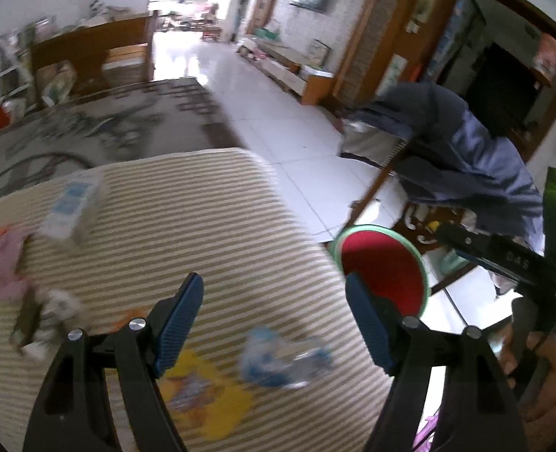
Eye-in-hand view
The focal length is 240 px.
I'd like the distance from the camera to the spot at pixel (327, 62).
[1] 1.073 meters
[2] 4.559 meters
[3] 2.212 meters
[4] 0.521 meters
[3]
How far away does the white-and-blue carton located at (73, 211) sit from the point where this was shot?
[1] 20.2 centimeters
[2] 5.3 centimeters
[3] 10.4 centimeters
[1]
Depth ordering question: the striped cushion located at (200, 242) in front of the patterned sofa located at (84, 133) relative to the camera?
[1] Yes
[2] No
[1]
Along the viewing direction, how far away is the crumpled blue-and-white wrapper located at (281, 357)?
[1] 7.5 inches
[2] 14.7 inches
[1]
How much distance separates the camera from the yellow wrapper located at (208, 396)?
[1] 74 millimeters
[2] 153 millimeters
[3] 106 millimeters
[2]
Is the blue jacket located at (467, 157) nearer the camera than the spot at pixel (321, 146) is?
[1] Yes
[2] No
[1]
